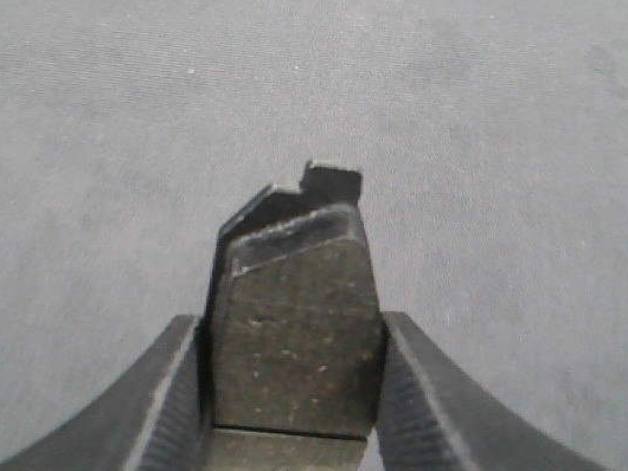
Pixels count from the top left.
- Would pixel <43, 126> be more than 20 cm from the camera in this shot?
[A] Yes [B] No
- [A]
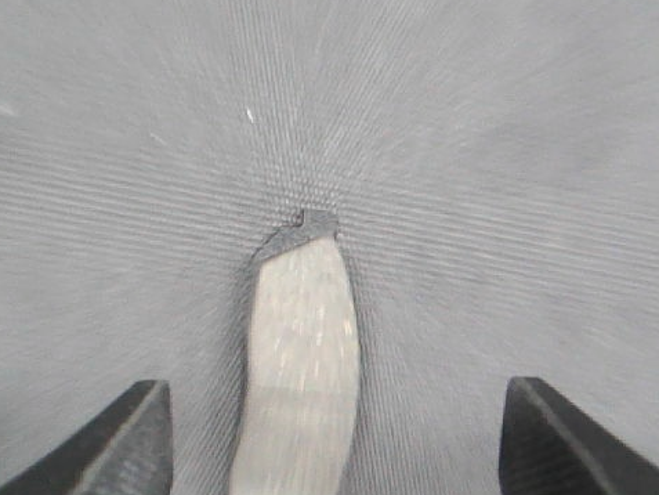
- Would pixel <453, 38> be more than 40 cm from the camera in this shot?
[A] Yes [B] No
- [B]
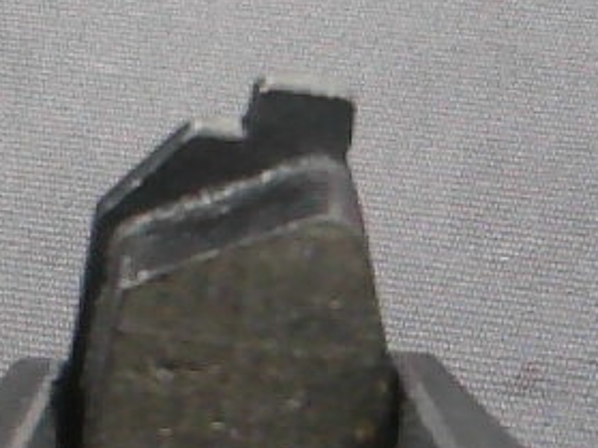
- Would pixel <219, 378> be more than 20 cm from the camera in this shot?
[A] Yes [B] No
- [B]
